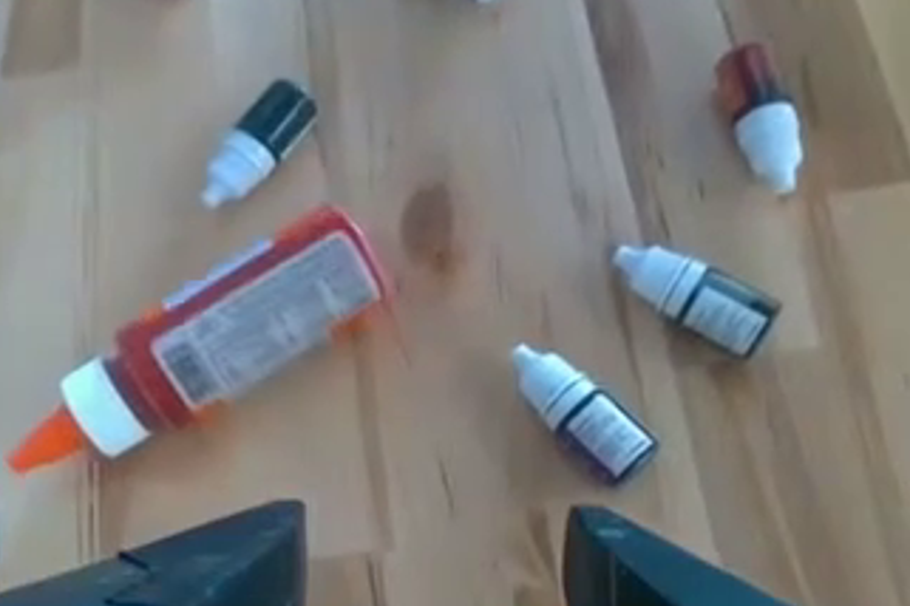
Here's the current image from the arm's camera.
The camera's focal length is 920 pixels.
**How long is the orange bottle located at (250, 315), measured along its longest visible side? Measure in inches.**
It measures roughly 5.0 in.

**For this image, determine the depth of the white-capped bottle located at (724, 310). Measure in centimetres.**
It's about 25.8 cm away.

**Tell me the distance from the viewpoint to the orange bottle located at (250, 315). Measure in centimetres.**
The orange bottle located at (250, 315) sits about 26.5 cm away.

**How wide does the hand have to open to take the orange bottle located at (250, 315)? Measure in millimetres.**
Close to 33 mm.

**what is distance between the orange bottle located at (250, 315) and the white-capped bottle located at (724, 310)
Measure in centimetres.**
About 13.4 cm apart.

